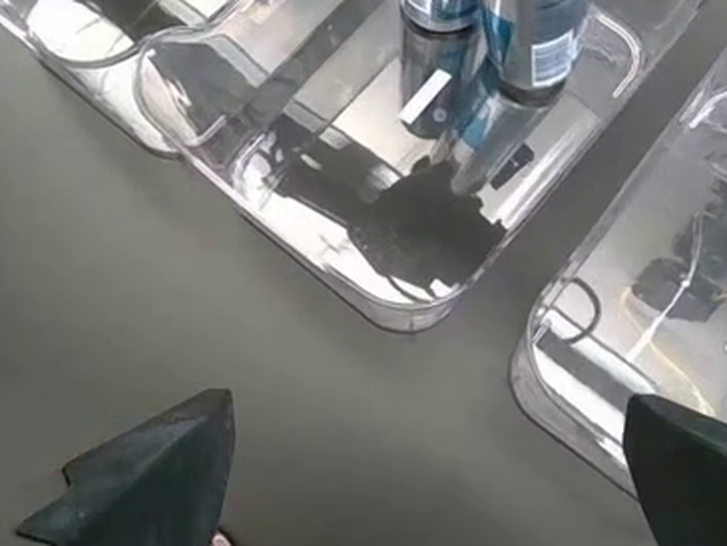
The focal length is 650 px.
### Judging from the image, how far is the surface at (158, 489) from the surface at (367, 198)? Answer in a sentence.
It comes to 11.9 inches.

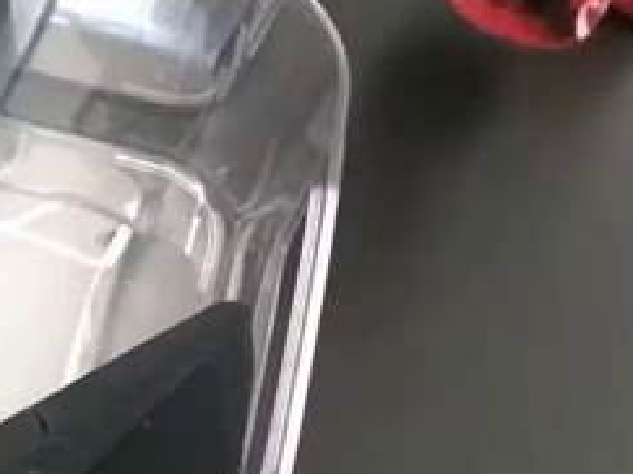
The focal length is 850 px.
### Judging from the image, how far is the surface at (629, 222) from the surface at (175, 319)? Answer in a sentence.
It comes to 7.0 inches.

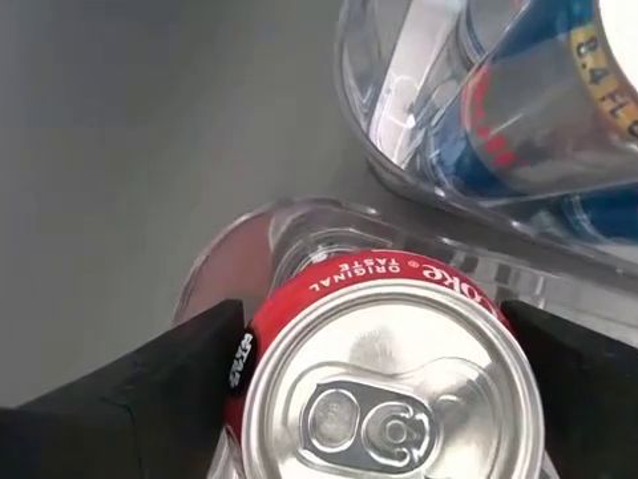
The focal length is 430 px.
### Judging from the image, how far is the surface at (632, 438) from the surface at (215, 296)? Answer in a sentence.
It comes to 6.1 inches.

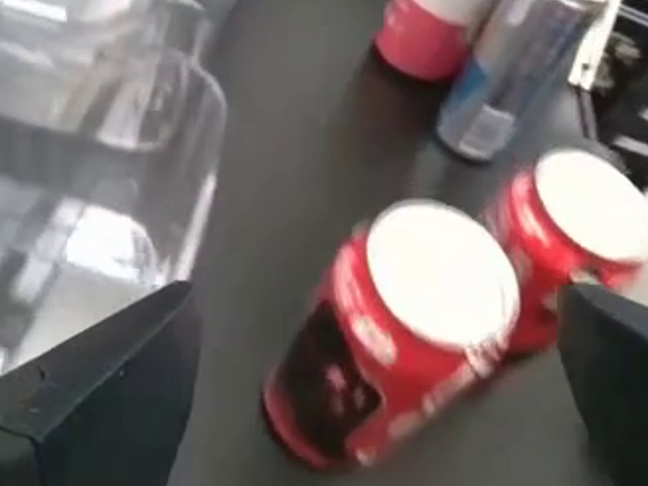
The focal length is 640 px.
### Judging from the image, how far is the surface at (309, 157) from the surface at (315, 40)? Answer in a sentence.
It comes to 4.4 inches.

